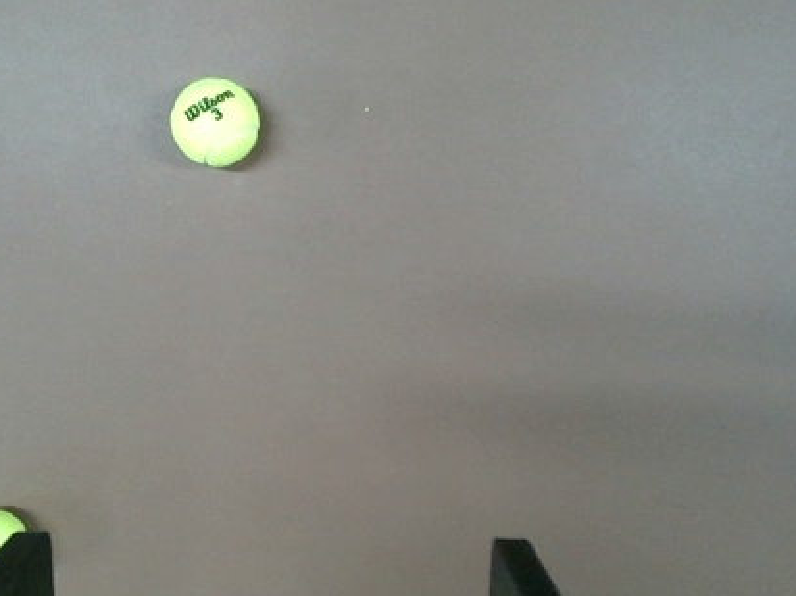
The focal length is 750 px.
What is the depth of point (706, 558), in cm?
67.3
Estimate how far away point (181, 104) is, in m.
0.566
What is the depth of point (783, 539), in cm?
67.0
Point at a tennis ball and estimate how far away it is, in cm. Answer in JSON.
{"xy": [212, 112], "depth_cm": 56.7}
